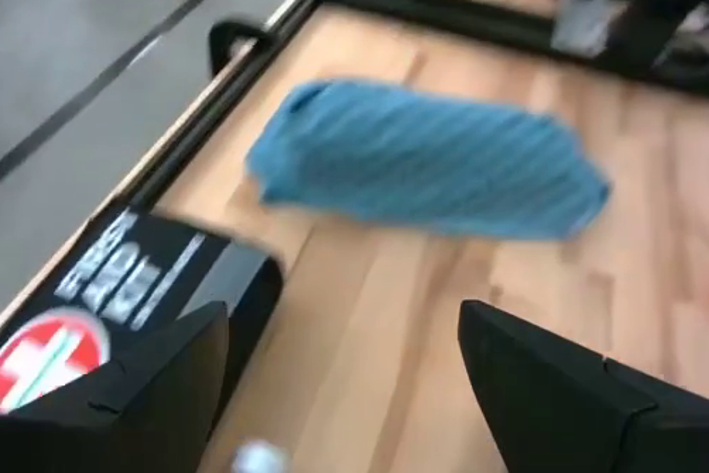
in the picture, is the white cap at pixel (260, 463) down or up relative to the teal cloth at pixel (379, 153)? down
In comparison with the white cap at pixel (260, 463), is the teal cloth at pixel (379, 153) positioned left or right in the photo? right
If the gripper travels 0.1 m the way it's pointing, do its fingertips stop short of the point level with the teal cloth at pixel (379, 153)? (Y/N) Y.
